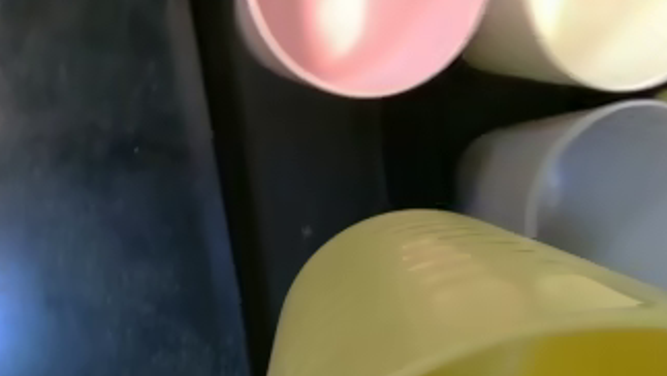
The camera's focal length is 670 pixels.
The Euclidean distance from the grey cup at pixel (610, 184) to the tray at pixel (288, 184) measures 4.9in.
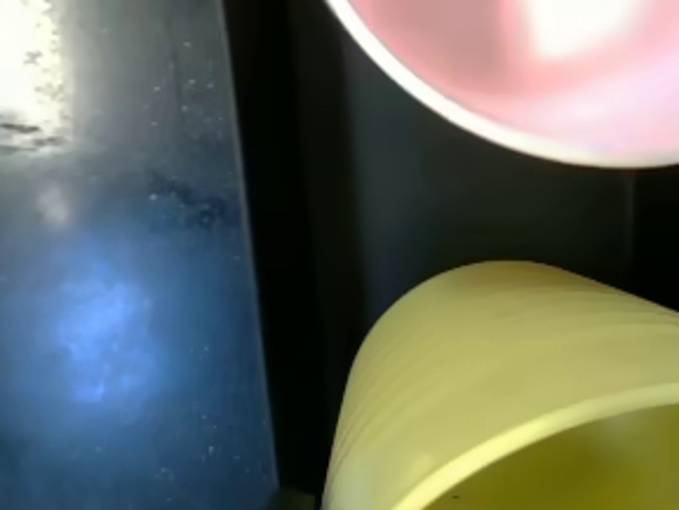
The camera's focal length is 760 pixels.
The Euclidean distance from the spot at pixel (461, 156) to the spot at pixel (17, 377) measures 4.5in.
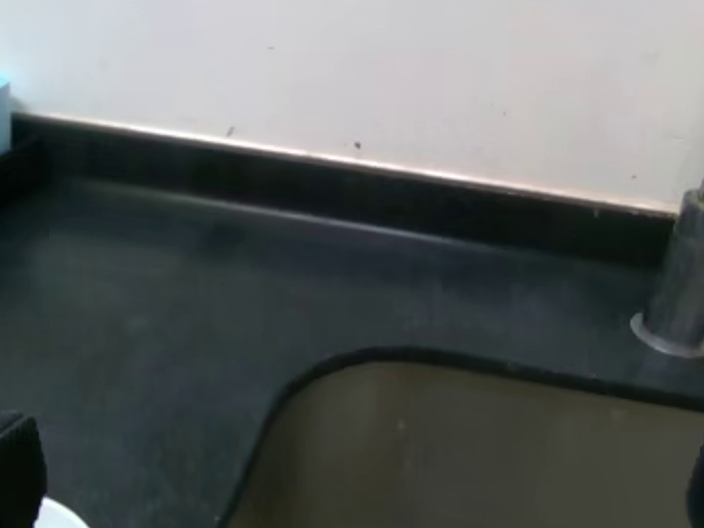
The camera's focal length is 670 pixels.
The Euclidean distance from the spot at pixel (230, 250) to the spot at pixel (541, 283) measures 8.5in.
